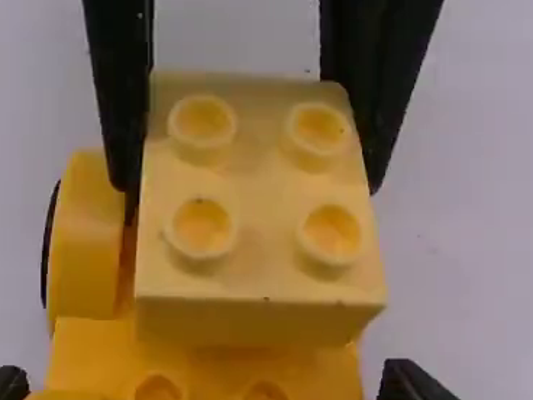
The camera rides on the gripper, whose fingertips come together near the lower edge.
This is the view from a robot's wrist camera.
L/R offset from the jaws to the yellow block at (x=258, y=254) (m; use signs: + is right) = +0.006
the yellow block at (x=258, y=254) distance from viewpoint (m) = 0.074
